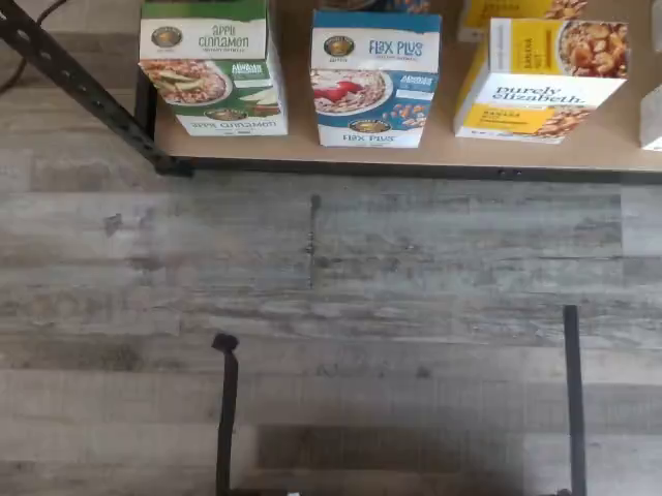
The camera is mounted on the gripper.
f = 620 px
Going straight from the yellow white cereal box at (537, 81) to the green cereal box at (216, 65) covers 311 millimeters.
